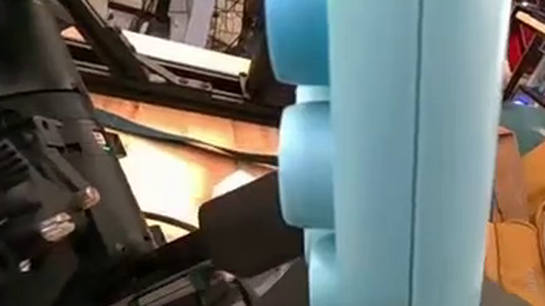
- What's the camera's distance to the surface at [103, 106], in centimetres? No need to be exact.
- 46 centimetres or so.
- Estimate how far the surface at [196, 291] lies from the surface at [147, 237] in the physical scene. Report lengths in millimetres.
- Looks like 28 millimetres.
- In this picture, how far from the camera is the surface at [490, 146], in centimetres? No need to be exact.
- Roughly 6 centimetres.
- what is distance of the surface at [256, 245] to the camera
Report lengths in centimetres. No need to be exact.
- Close to 17 centimetres.
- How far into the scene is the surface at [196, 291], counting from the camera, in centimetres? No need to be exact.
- Approximately 17 centimetres.
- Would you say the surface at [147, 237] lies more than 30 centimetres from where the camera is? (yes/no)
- no
